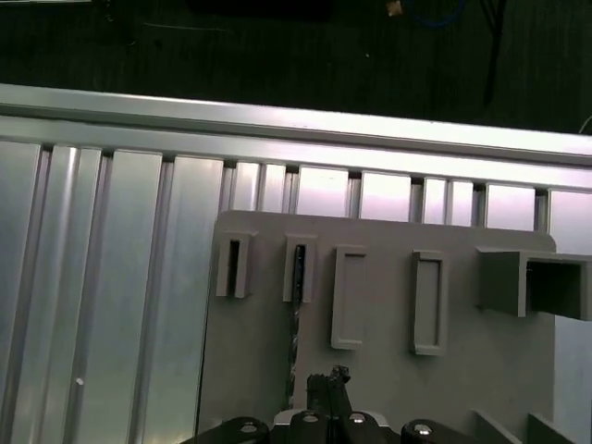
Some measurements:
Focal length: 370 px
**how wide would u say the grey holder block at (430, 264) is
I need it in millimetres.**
20

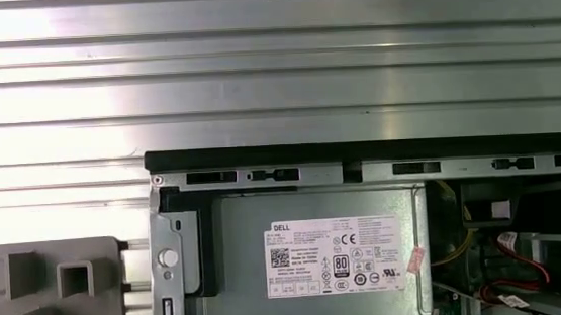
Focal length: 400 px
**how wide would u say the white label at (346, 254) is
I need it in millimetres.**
41

